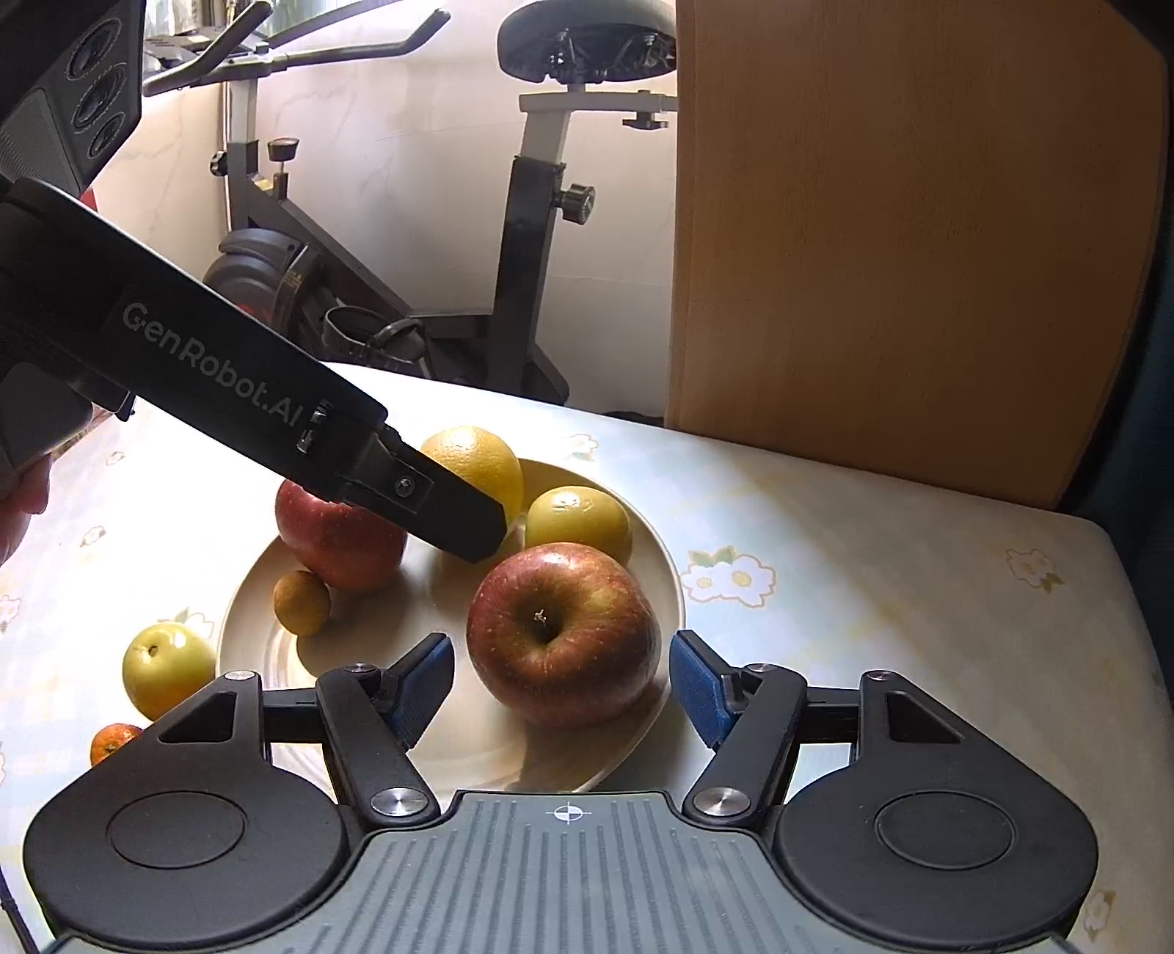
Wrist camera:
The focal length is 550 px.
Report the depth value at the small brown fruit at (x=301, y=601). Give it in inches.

8.3 inches

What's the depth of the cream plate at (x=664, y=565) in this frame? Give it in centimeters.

21.8 centimeters

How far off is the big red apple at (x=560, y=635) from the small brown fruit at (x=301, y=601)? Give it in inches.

5.1 inches

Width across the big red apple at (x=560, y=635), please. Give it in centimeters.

5.0 centimeters

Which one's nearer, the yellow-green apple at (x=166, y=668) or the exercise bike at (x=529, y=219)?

the yellow-green apple

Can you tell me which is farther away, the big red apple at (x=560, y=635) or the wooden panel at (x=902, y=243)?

the wooden panel

